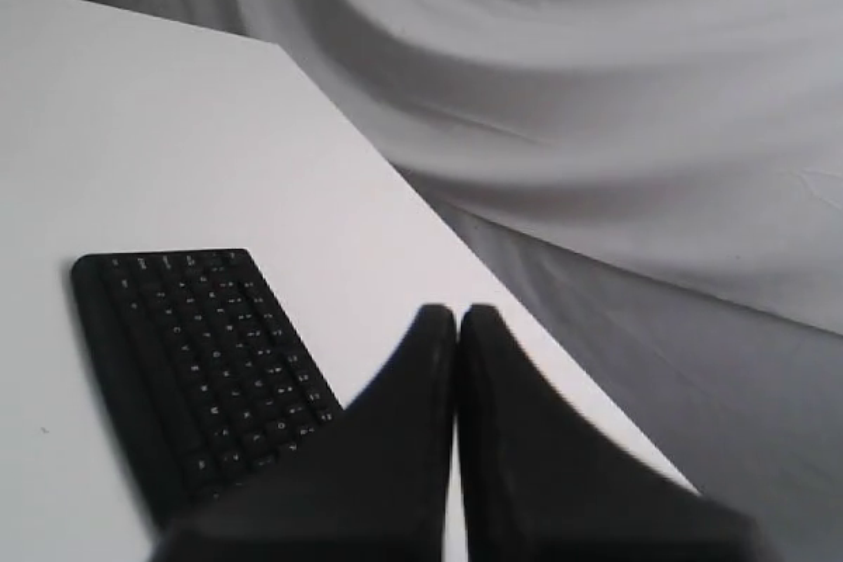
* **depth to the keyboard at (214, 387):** 47.6 cm
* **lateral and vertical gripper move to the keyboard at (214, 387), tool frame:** left by 15.8 cm; down by 21.4 cm
